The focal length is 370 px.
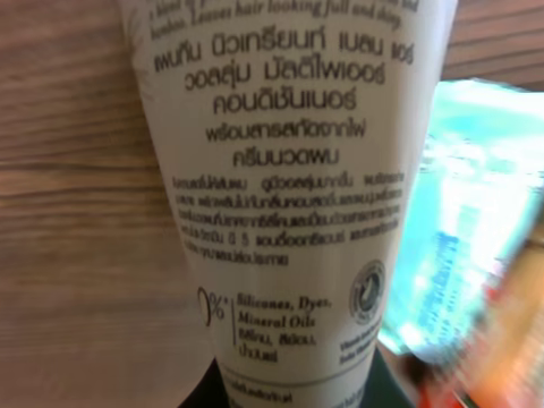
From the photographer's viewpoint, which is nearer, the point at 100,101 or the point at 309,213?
the point at 309,213

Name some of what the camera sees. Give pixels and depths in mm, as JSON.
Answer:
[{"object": "white printed tube", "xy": [289, 170], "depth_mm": 50}]

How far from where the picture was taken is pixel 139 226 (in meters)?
0.170

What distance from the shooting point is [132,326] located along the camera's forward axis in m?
0.193

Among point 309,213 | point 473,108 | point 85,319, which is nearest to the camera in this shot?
point 309,213

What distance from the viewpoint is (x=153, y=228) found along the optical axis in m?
0.171

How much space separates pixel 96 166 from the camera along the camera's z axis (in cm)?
16.0

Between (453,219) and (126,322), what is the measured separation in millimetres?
163

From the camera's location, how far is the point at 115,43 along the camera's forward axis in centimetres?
14.1

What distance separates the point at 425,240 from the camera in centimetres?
13.2

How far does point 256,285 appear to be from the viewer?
0.054 meters

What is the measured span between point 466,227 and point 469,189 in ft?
0.045

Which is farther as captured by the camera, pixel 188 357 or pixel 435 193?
pixel 188 357

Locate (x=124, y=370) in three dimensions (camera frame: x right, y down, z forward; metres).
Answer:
(-0.081, 0.091, 0.205)

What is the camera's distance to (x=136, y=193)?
164 millimetres

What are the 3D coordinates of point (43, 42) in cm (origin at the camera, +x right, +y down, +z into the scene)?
(-8.6, -6.1, 14.2)

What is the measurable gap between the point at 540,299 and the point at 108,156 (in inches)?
7.23

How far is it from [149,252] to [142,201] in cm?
2.6
